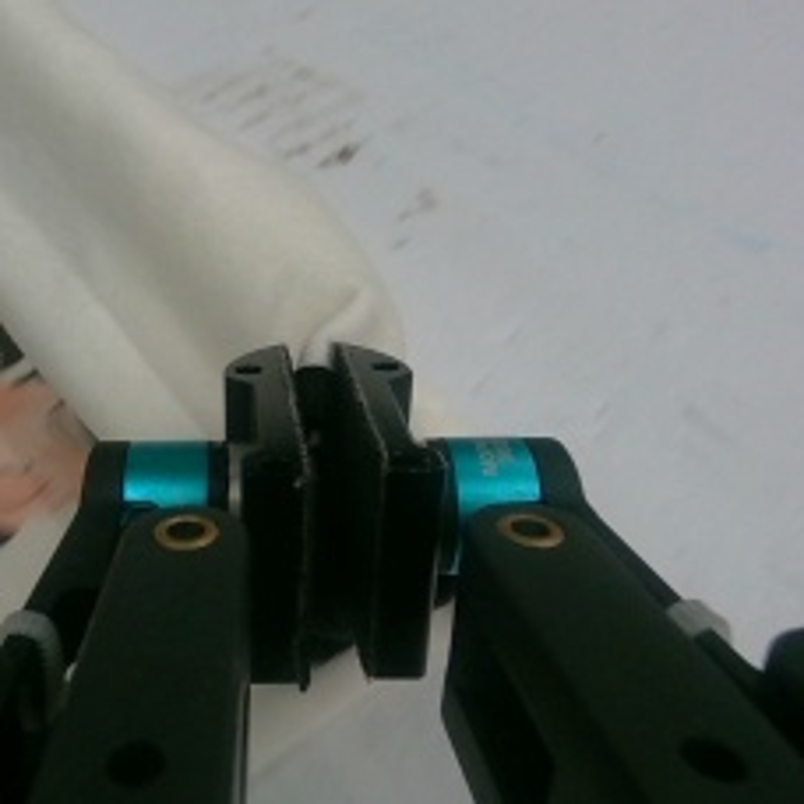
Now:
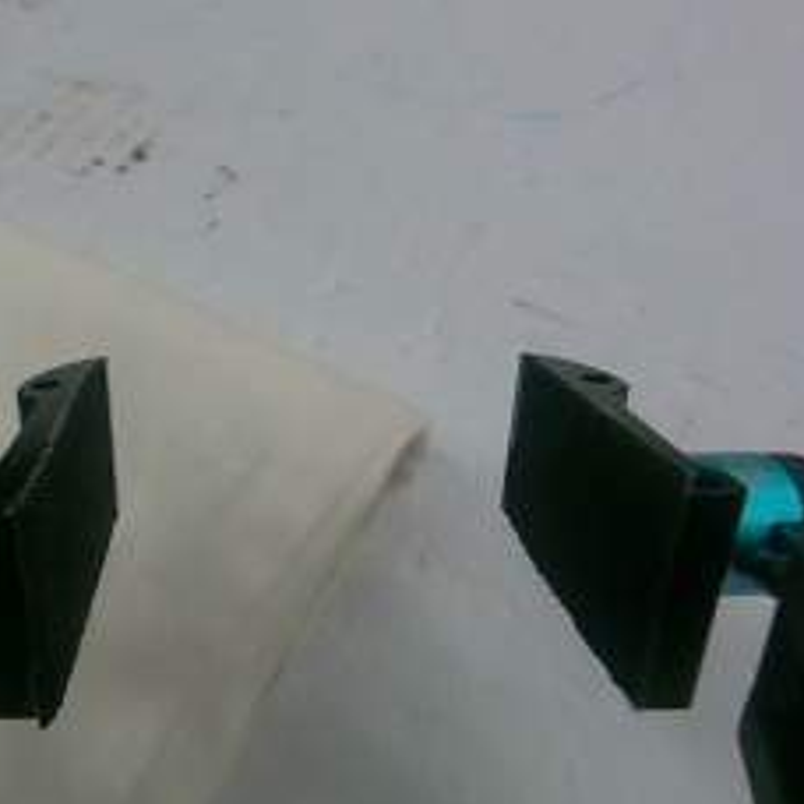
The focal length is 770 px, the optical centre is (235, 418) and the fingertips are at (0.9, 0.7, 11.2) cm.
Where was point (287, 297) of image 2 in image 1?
[458, 335]
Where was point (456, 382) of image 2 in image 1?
[608, 467]
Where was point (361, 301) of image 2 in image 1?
[531, 361]
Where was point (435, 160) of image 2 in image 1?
[635, 251]
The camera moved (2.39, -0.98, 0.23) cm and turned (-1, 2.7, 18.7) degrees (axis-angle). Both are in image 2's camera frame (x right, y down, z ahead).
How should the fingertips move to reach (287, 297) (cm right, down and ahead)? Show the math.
In image 1: (458, 335)
Lens distortion: small
Without the rotation = (458, 335) rotated by (1, -2.7, -18.7) degrees = (380, 262)
Disparity in x = 380 - 287 = 93 px
Pixels from centre = 380 - 235 = 145 px
Depth = (focal length × move right - pixels from centre × move ahead) / disparity = (770 × 2.39 - 145 × 0.23) / 93 = (1840.3 - 33.35) / 93 = 1806.95 / 93 = 19.4 cm
Right of the camera = (x - centre x) × depth / focal length = (287 - 235) × 19.4 / 770 = 1.3 cm
Down from the camera = (y - centre y) × depth / focal length = (297 - 418) × 19.4 / 770 = -3.0 cm
Offset = (right, down, depth) - fingertips = (1.3, -3.0, 19.4) - (0.9, 0.7, 11.2) = (0.4, -3.7, 8.2) cm
Between the fingers? no
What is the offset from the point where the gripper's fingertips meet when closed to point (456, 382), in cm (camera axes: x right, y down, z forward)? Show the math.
In image 1: (608, 467)
Lens distortion: small
Without the rotation = (608, 467) rotated by (1, -2.7, -18.7) degrees = (559, 339)
Disparity in x = 559 - 456 = 103 px
Pixels from centre = 559 - 235 = 324 px
Depth = (focal length × move right - pixels from centre × move ahead) / disparity = (770 × 2.39 - 324 × 0.23) / 103 = (1840.3 - 74.52) / 103 = 1765.78 / 103 = 17.1 cm
Right of the camera = (x - centre x) × depth / focal length = (456 - 235) × 17.1 / 770 = 4.9 cm
Down from the camera = (y - centre y) × depth / focal length = (382 - 418) × 17.1 / 770 = -0.8 cm
Offset = (right, down, depth) - fingertips = (4.9, -0.8, 17.1) - (0.9, 0.7, 11.2) = (4.0, -1.5, 5.9) cm
Between the fingers? no
